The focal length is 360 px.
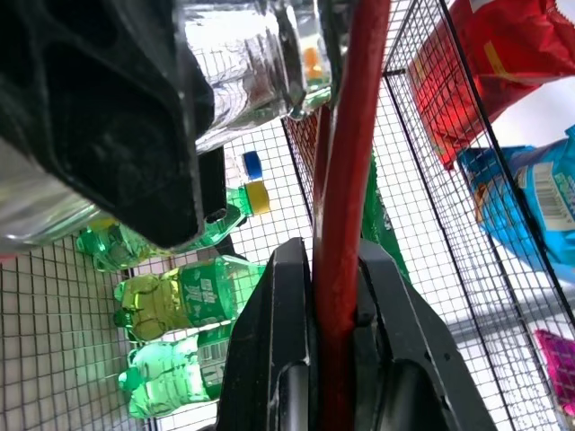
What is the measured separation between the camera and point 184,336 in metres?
0.31

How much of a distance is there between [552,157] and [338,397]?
24.4 cm

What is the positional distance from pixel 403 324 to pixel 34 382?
0.747 ft

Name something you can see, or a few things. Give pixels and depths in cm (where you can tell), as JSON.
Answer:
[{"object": "red handle", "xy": [350, 180], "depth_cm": 5.7}, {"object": "glass", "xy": [243, 62]}]

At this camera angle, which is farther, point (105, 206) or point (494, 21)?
point (494, 21)

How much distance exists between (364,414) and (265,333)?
0.02 m

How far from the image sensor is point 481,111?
297 millimetres

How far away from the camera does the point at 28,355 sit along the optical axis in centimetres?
20.1

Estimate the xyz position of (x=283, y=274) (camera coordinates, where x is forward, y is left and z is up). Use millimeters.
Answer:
(73, 0, -12)

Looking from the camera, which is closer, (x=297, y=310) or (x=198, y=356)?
(x=297, y=310)

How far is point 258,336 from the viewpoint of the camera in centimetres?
6.0

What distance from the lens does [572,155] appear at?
8.36 inches

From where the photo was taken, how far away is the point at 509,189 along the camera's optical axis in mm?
277

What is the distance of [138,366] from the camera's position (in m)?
0.30

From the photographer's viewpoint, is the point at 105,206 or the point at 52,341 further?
the point at 52,341

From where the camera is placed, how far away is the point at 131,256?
0.28 metres

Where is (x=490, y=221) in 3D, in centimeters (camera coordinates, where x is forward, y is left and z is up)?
(32.2, -19.1, -0.5)

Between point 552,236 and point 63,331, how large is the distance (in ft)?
1.11
